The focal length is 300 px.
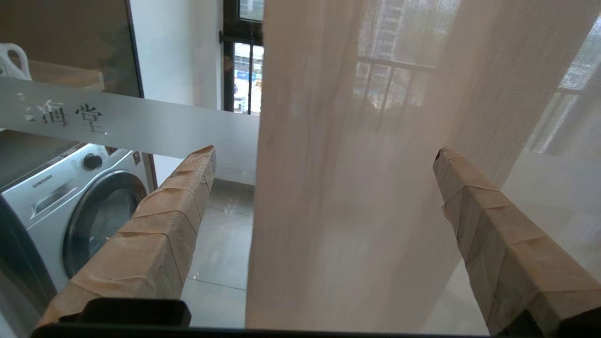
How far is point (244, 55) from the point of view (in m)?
1.86

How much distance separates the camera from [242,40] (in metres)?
1.81

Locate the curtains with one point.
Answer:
(357,188)
